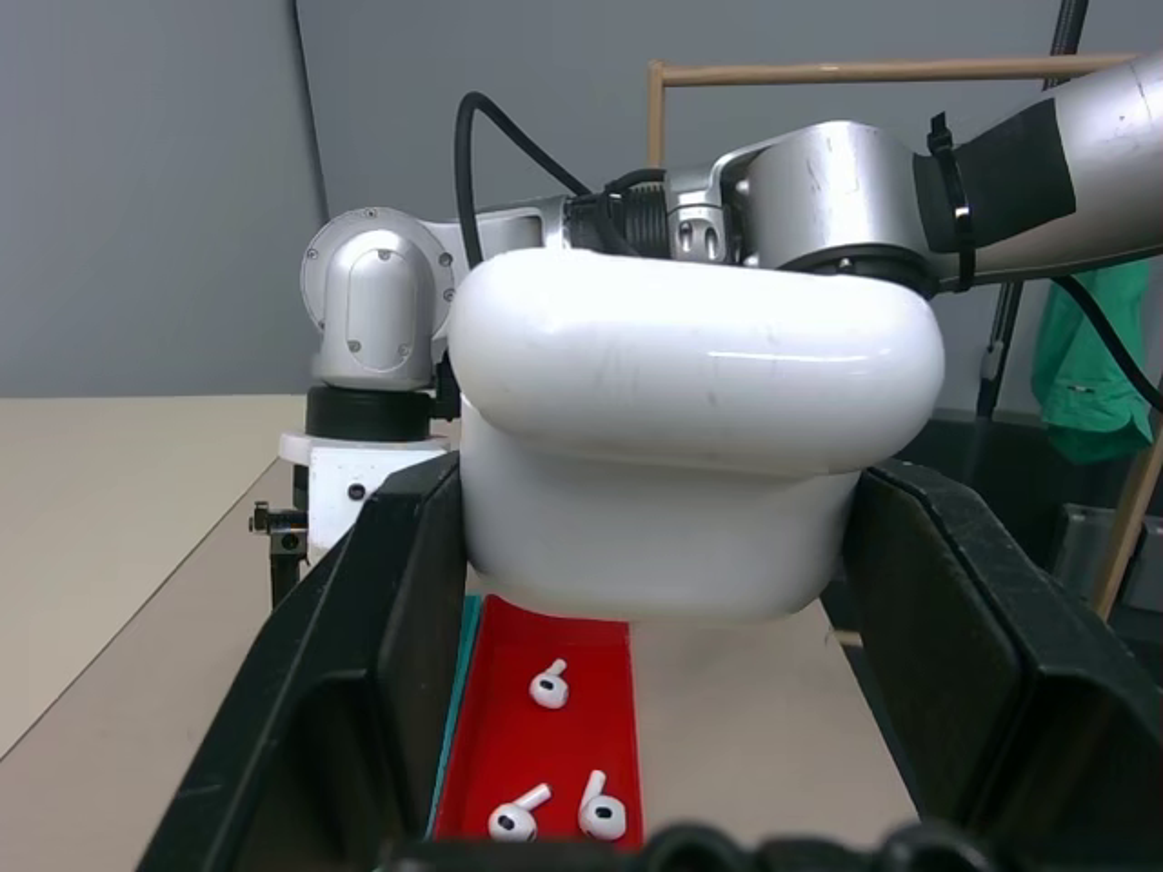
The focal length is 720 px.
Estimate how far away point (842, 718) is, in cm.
30.0
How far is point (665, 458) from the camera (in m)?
0.079
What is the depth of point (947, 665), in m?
0.068
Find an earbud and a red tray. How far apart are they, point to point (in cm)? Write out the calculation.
Earbud: pixel (511, 822), depth ≈ 25.8 cm
Red tray: pixel (515, 743), depth ≈ 29.4 cm
Gap across the image ≈ 1.3 cm
Depth gap = 29.4 − 25.8 = 3.6 cm
Straight-line distance = √(gap across the image² + depth gap²) = √(1.3² + 3.6²) = 3.8 cm
